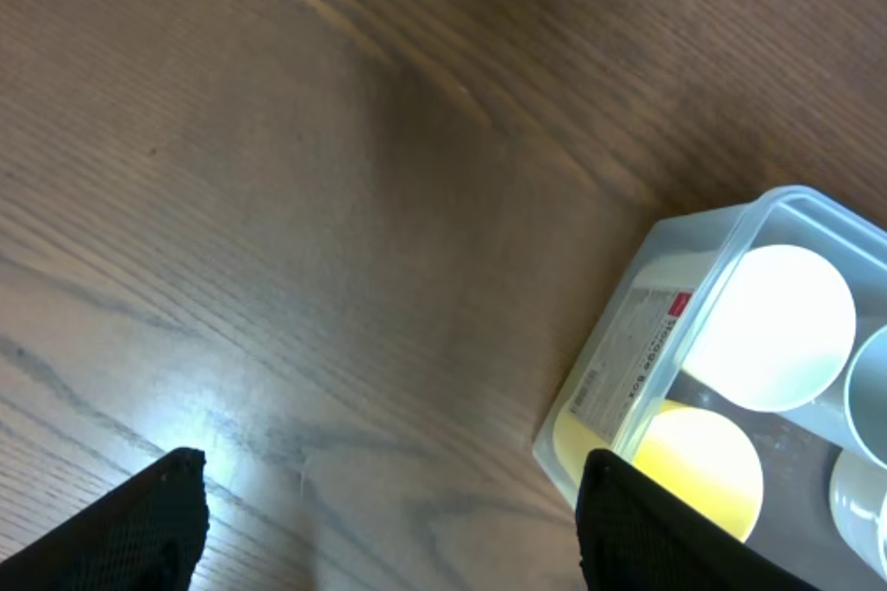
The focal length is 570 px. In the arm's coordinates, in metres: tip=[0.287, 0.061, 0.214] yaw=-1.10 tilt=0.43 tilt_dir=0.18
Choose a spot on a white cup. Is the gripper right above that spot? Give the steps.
White cup: pixel (875, 411)
Where the gripper would land: (328, 321)
Offset right in the picture ≈ 0.259 m
Offset up in the picture ≈ -0.035 m
Picture right, in the arm's axes = (cos(yaw), sin(yaw)) = (cos(-1.10), sin(-1.10)) = (0.454, -0.891)
Picture up, in the arm's axes = (-sin(yaw), cos(yaw)) = (0.891, 0.454)
Move = offset right × picture right + offset up × picture up = 0.259 × (0.454, -0.891) + (-0.035) × (0.891, 0.454) = (0.086, -0.247) m
New position = tip + move = (0.287, 0.061) + (0.086, -0.247) = (0.373, -0.186) m
Length of the move = √(0.086² + (-0.247)²) = 0.262 m
Lined up (within 0.02 m)? 0.262 ≥ 0.02, so no
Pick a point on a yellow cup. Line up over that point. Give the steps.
Yellow cup: pixel (697, 455)
Where the gripper would land: (328, 321)
Offset right in the picture ≈ 0.163 m
Offset up in the picture ≈ -0.052 m
Picture right, in the arm's axes = (cos(yaw), sin(yaw)) = (cos(-1.10), sin(-1.10)) = (0.454, -0.891)
Picture up, in the arm's axes = (-sin(yaw), cos(yaw)) = (0.891, 0.454)
Move = offset right × picture right + offset up × picture up = 0.163 × (0.454, -0.891) + (-0.052) × (0.891, 0.454) = (0.028, -0.169) m
New position = tip + move = (0.287, 0.061) + (0.028, -0.169) = (0.315, -0.108) m
Length of the move = √(0.028² + (-0.169)²) = 0.171 m
Already lined up (within 0.02 m)? 0.171 ≥ 0.02, so no
